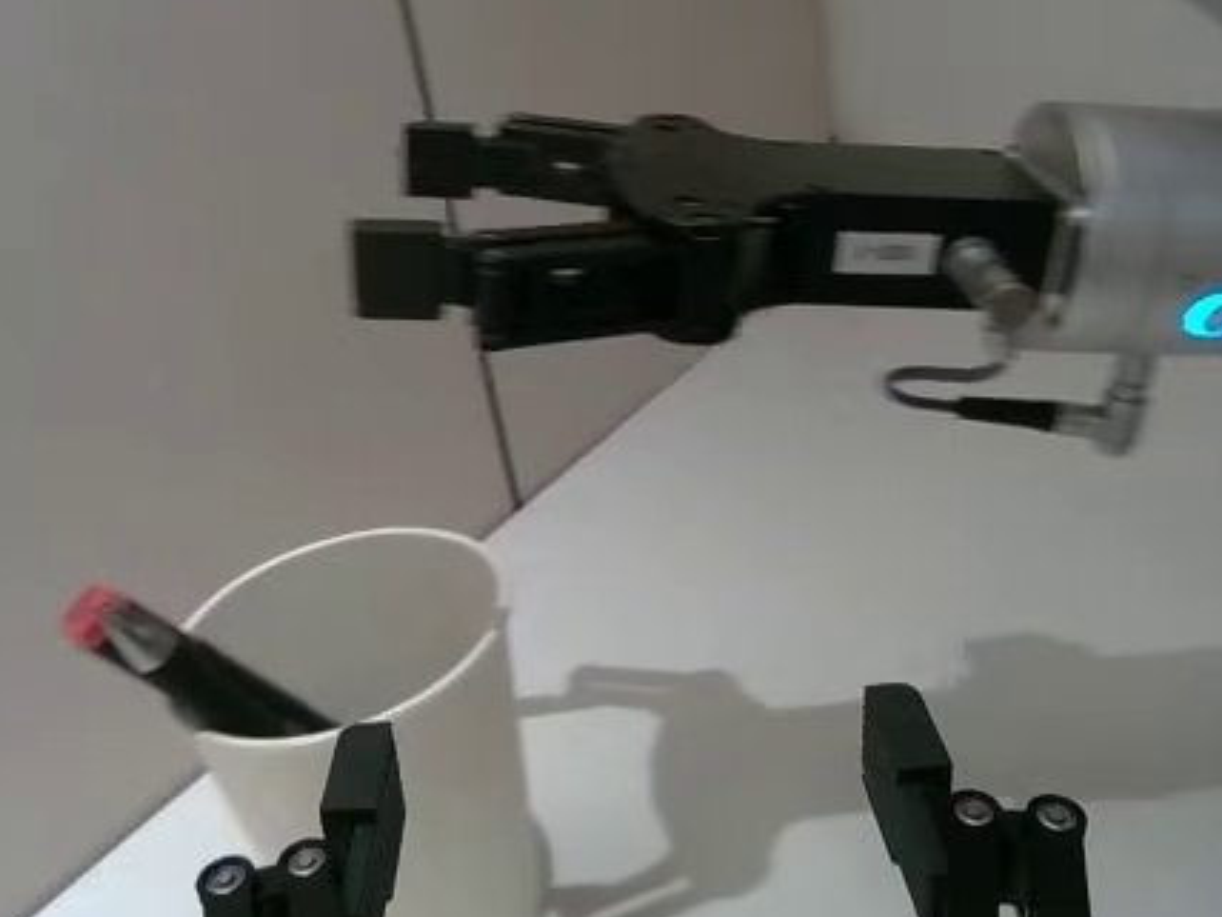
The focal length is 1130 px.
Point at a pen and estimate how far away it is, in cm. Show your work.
Location: (204, 669)
Opposite edges: (175, 712), (215, 646)
Apparent span = √((215 - 175)² + (712 - 646)²) = 77 px
True span ≈ 1.7 cm
Distance from the camera = focal length · true span / apparent span = 1130 · 1.7 / 77 = 24.9 cm
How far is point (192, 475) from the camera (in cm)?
40.2
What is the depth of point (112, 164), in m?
0.365
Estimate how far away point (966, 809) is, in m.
0.148
